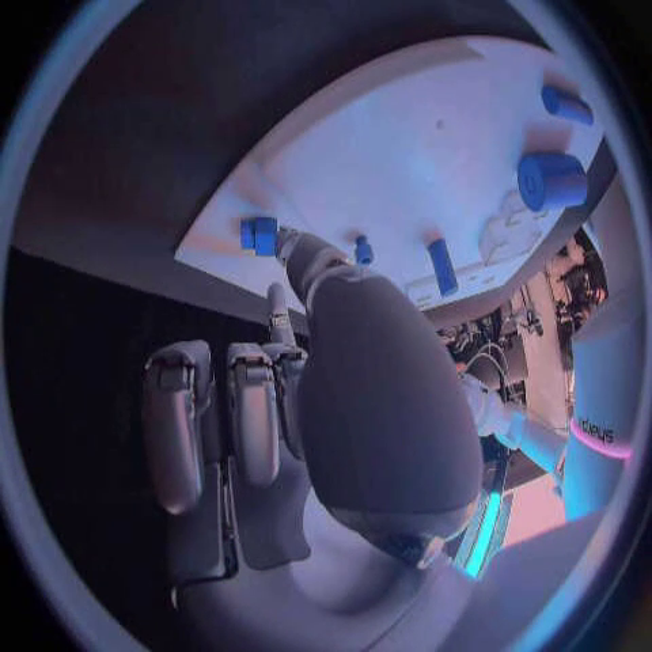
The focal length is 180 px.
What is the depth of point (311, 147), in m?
0.063
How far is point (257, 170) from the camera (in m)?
0.079
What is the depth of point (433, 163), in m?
0.070
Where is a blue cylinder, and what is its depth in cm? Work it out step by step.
Position in the image: (438, 250)
Opposite edges: (435, 241), (450, 293)
Apparent span = √((450 - 435)² + (293 - 241)²) = 54 px
True span ≈ 3.7 cm
Distance = focal length · true span / apparent span = 180 · 3.7 / 54 = 12.3 cm
